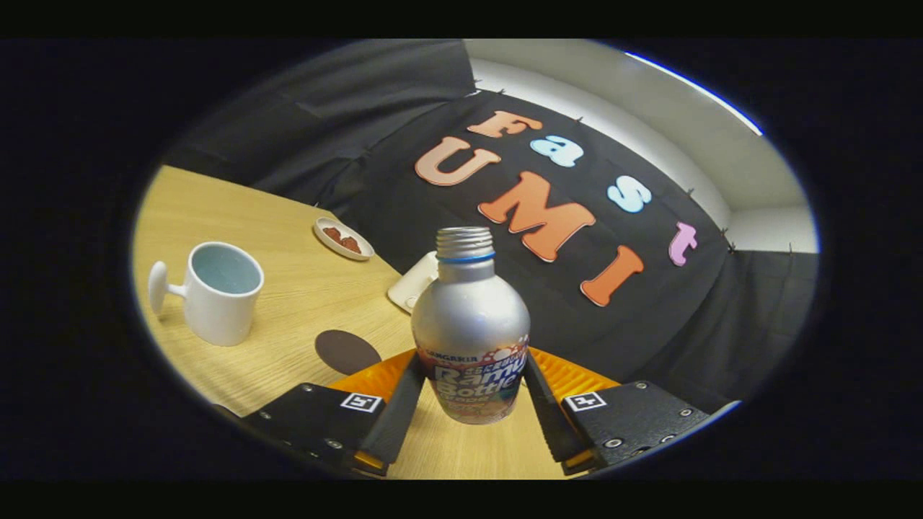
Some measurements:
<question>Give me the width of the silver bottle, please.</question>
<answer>A gripper closing on the silver bottle needs an opening of about 6.2 cm.</answer>
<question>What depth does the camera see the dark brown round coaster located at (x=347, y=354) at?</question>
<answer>The dark brown round coaster located at (x=347, y=354) sits 26.2 cm from the camera.</answer>
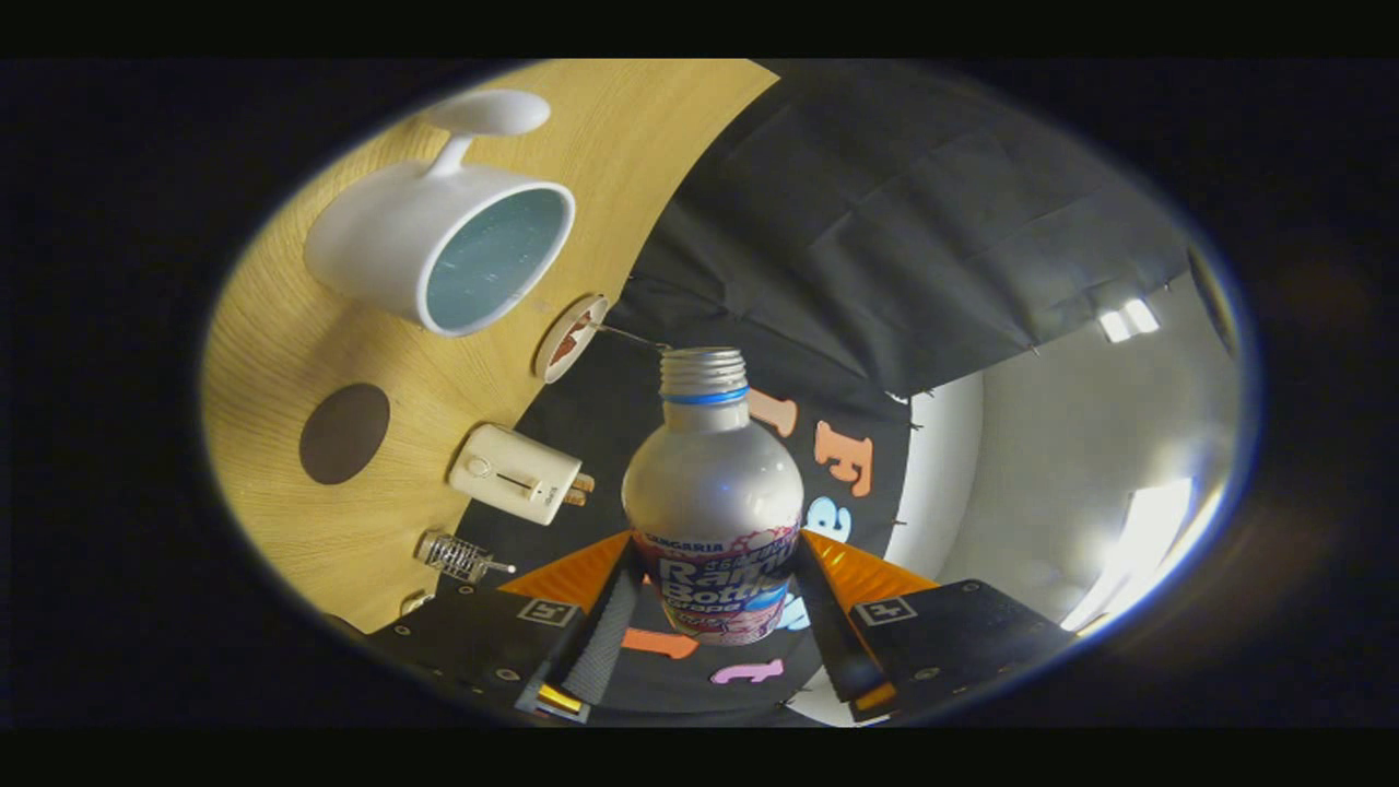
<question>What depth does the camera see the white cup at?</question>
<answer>The white cup sits 5.8 cm from the camera.</answer>
